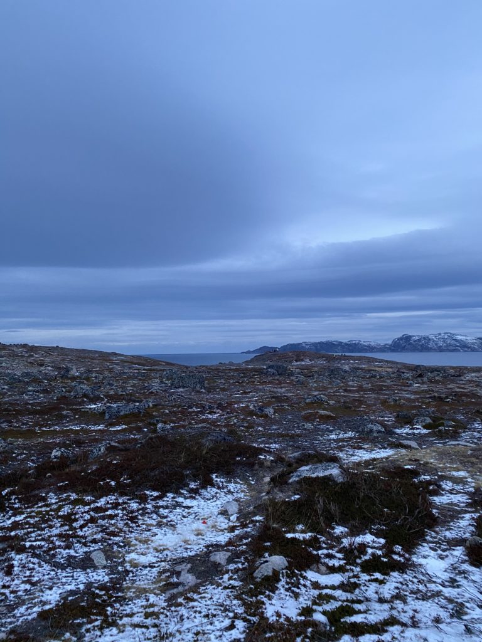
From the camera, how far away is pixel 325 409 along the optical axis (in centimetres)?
3781

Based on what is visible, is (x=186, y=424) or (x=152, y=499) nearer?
(x=152, y=499)

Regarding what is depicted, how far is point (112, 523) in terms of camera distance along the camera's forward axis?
12281 millimetres

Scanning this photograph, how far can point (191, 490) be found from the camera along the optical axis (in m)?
15.4

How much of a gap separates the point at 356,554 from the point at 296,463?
837cm

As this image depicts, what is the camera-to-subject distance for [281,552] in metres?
9.98

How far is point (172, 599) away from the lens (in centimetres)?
833

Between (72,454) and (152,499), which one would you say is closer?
(152,499)

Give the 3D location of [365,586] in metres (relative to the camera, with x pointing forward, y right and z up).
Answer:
(8.56, 3.22, -6.87)

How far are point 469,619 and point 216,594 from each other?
577 cm

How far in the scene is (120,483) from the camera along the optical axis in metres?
15.5

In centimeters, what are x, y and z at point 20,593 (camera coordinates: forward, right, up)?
(851, -567, -701)

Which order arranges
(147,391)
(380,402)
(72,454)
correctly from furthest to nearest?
(147,391), (380,402), (72,454)

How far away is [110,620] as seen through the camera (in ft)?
25.0

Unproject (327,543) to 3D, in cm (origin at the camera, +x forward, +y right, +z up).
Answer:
(1060, 278, -715)

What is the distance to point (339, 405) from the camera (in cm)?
3925

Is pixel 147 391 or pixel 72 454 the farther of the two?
pixel 147 391

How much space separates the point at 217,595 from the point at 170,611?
1191mm

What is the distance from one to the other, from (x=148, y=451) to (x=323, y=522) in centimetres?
1151

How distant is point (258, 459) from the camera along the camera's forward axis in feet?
61.5

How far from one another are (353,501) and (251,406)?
26.6 metres

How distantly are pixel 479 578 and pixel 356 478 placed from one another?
5.51 m

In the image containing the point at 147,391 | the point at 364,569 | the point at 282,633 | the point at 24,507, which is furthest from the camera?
the point at 147,391
